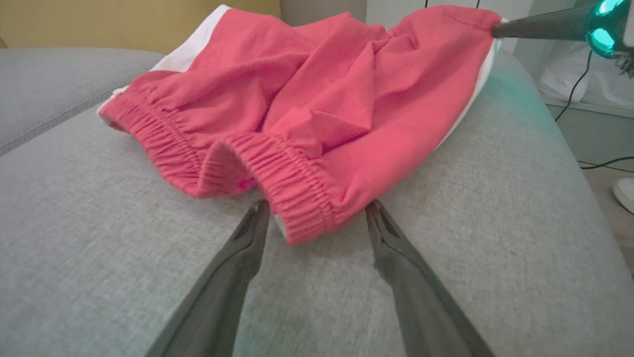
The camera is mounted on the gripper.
How far is pixel (153, 47) from where the picture was taken (cm)? Number only. -> 56
Find the distance between pixel (386, 310) and the camera. In cm, please. Number only. -> 9
What is the depth separation between pixel (288, 148) and pixel (501, 223), the farther of the two (cm)? Number only. -> 2
Along the viewing direction, how far away is pixel (119, 159) (cm)? Number only. -> 15
Need depth of pixel (180, 108) from the camera. In cm, please. Number only. -> 14
